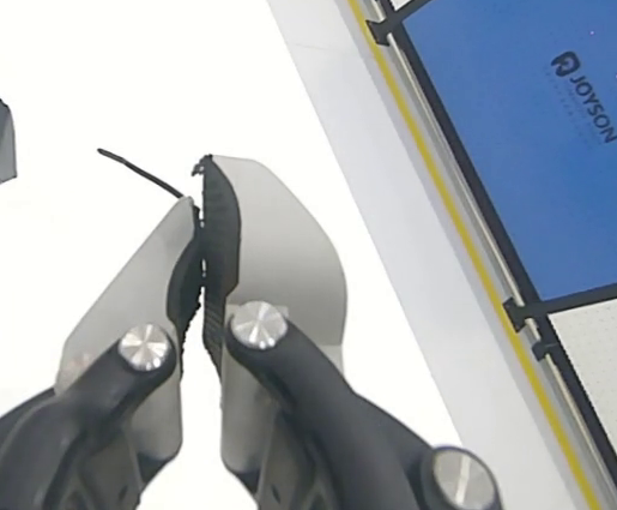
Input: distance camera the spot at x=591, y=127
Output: About 84.7 in.
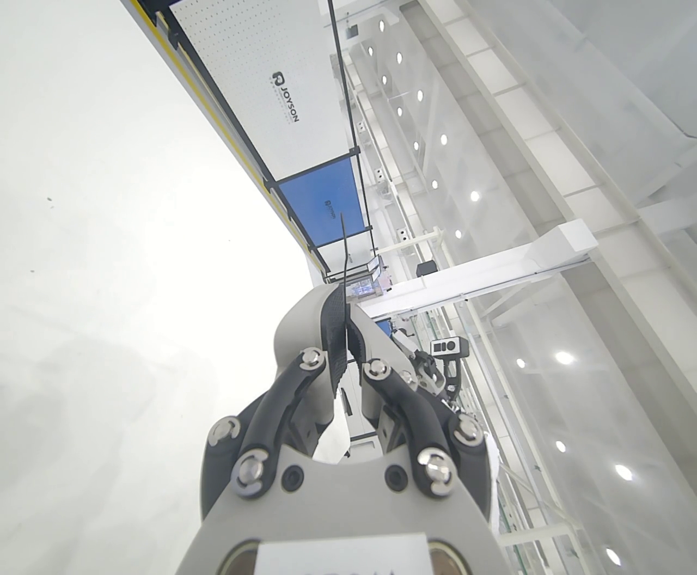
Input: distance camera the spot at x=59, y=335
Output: About 5.2 in.
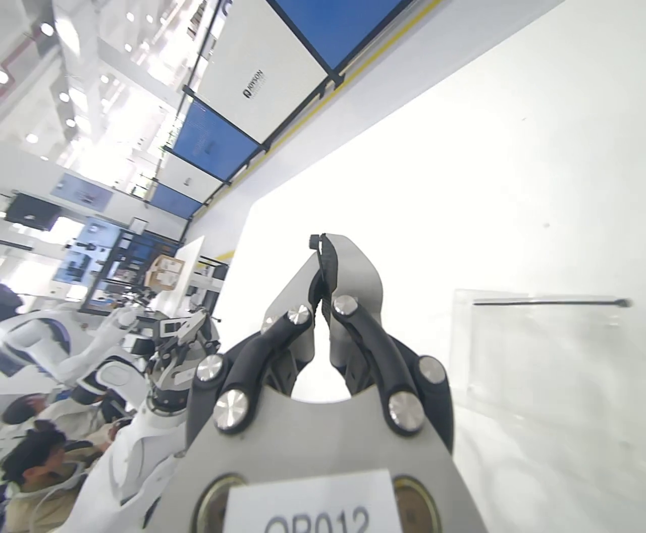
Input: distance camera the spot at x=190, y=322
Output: About 13.3 in.
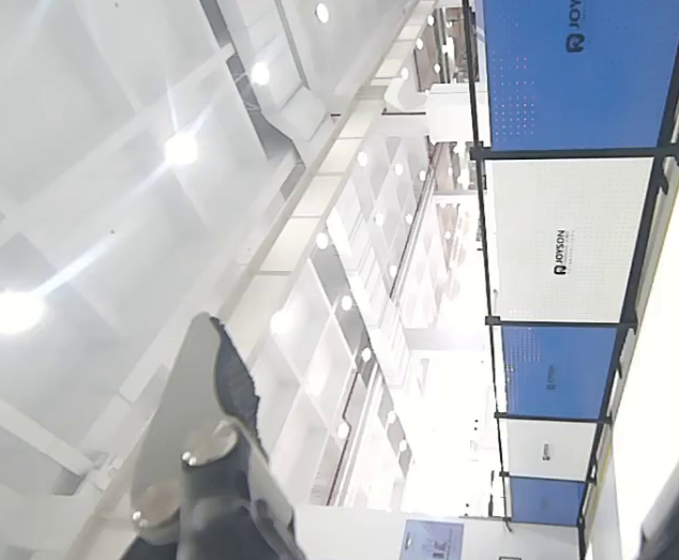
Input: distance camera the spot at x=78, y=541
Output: About 194.1 in.
